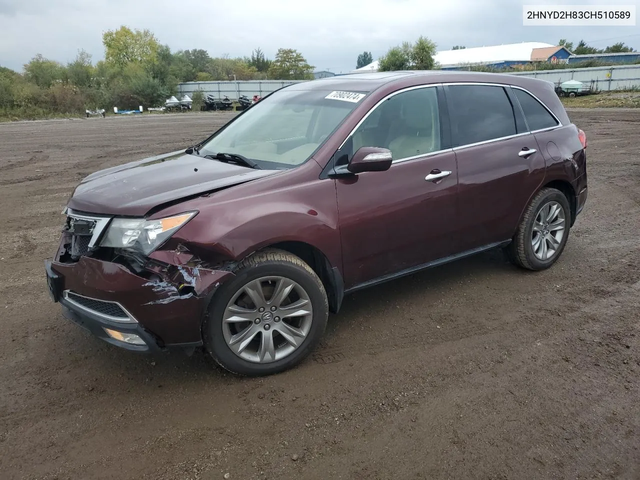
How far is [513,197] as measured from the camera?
4.32m

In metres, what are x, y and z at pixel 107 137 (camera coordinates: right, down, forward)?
(-8.19, -3.95, 18.38)

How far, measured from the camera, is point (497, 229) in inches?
171

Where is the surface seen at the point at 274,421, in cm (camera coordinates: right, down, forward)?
(-26, 105, 277)

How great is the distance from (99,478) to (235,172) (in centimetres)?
197

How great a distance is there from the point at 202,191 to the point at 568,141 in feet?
12.4

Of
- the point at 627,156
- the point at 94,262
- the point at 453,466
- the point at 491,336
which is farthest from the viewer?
the point at 627,156

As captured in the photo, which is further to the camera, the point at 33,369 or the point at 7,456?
the point at 33,369

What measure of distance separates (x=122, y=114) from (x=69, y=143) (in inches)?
1129

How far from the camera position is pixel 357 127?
3.50m

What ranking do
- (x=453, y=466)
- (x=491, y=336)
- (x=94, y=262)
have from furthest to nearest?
(x=491, y=336) > (x=94, y=262) > (x=453, y=466)

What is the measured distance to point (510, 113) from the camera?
14.6 feet

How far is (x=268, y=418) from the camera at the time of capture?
279 centimetres

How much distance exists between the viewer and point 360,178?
11.1 feet

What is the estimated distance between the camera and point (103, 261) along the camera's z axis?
9.26ft

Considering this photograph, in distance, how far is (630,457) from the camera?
2.46 metres

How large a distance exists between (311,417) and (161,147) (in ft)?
44.0

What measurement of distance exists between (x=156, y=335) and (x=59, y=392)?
83 centimetres

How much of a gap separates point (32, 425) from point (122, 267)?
105cm

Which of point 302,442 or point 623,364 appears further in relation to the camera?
point 623,364

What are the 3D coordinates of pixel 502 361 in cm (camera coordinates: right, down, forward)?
(126, 84, 329)

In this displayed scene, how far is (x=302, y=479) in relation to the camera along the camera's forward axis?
2355mm

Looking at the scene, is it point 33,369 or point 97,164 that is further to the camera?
point 97,164
